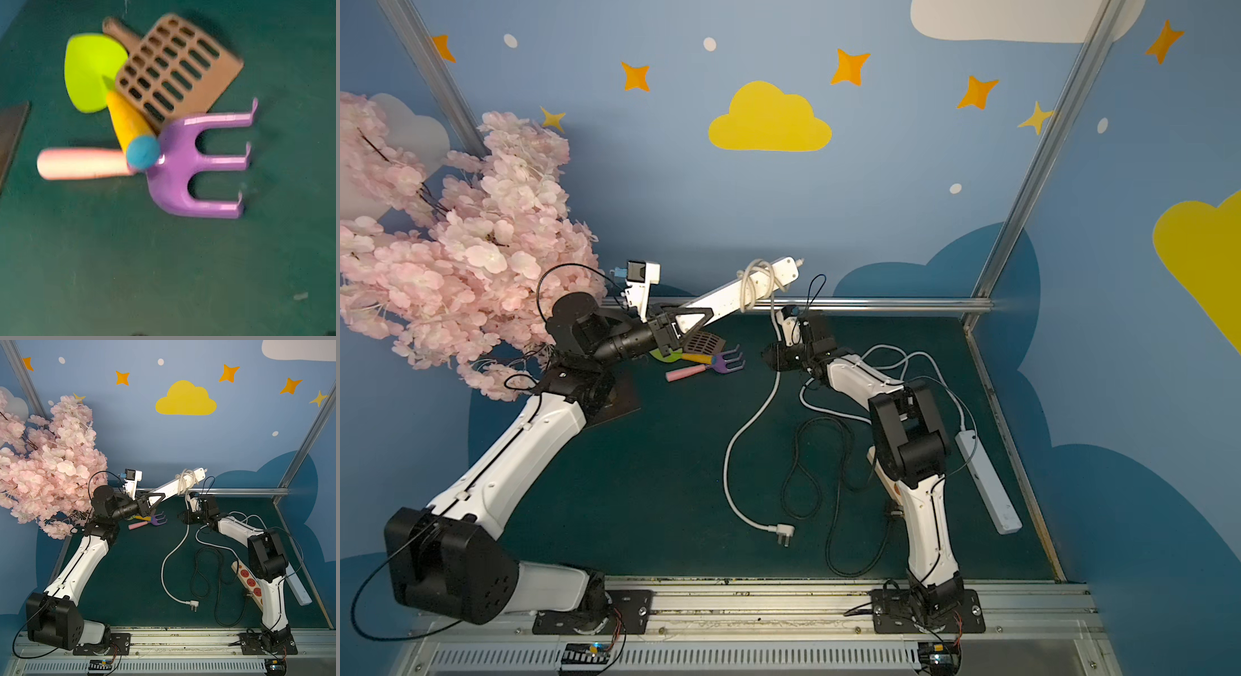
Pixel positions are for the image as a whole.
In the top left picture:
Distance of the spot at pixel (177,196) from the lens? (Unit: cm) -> 25.6 centimetres
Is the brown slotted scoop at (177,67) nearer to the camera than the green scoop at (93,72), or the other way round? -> The brown slotted scoop
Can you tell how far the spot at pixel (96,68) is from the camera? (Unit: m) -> 0.378 metres
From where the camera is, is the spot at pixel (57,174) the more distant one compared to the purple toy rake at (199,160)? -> Yes
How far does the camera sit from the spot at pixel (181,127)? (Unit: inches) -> 10.8 inches
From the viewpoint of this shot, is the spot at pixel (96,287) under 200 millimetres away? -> No
